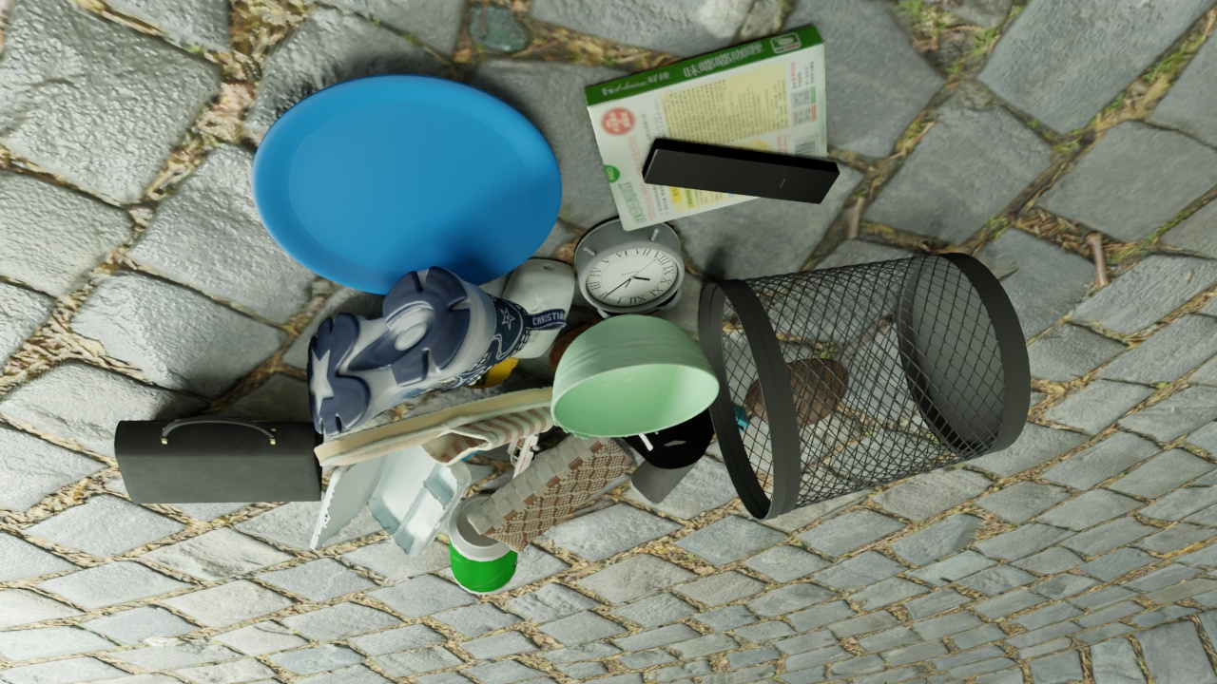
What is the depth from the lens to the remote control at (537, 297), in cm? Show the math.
Opposite edges: (557, 260), (514, 357)
Actual size across the line of sight ≈ 9.6 cm
Size in the image = sqrt((557 - 514)^2 + (357 - 260)^2) = 106 px
Focal length ≈ 870 px
Distance = focal length * actual size / size in the image = 870 * 9.6 / 106 = 78.8 cm
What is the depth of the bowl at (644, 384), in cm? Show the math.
Opposite edges: (553, 382), (718, 382)
Actual size across the line of sight ≈ 14.9 cm
Size in the image = 718 - 553 = 165 px
Distance = focal length * actual size / size in the image = 870 * 14.9 / 165 = 78.6 cm
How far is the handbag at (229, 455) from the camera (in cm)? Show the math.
Opposite edges: (116, 459), (317, 459)
Actual size across the line of sight ≈ 18.6 cm
Size in the image = 317 - 116 = 201 px
Distance = focal length * actual size / size in the image = 870 * 18.6 / 201 = 80.5 cm
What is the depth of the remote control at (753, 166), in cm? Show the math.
Opposite edges: (645, 159), (834, 182)
Actual size across the line of sight ≈ 14.4 cm
Size in the image = sqrt((834 - 645)^2 + (182 - 159)^2) = 190 px
Distance = focal length * actual size / size in the image = 870 * 14.4 / 190 = 65.9 cm
